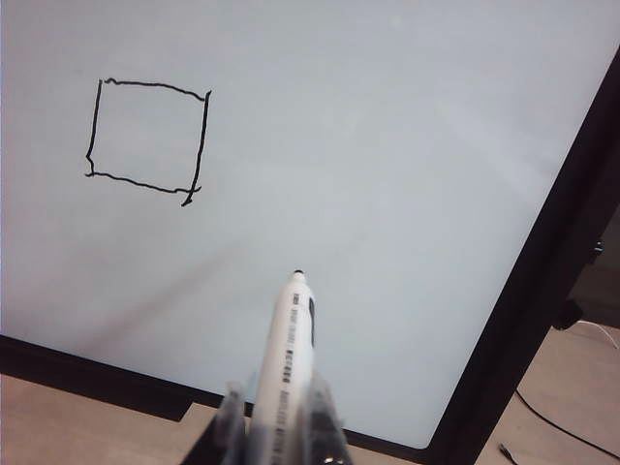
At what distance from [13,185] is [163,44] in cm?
17.1

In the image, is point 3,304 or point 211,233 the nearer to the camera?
point 211,233

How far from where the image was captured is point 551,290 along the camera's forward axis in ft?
0.98

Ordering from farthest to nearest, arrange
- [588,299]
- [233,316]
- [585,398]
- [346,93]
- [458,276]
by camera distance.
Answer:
[588,299]
[585,398]
[233,316]
[458,276]
[346,93]

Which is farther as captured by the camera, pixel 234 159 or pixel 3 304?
pixel 3 304

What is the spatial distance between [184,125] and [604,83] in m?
0.26

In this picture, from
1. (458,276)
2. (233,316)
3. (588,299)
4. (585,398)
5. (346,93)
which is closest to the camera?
(346,93)

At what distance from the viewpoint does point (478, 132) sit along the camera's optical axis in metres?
0.28

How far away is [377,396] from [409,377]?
0.111ft

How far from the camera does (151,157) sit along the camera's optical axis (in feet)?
1.03

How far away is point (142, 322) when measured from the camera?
0.38 metres

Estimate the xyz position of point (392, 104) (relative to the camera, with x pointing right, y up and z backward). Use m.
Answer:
(0.049, 0.080, -0.278)

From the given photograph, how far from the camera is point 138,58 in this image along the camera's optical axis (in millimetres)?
290

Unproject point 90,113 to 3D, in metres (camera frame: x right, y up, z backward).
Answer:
(-0.157, 0.082, -0.310)

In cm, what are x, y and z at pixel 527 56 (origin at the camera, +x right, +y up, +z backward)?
(12.3, 10.2, -25.8)

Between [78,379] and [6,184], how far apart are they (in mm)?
175

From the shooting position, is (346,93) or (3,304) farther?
(3,304)

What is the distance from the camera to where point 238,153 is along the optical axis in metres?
0.30

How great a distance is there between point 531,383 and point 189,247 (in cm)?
162.9

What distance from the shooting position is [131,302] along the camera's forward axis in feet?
1.21

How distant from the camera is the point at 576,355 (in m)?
1.85

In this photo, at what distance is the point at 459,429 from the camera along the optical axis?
36.9 centimetres

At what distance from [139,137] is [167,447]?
0.24 meters
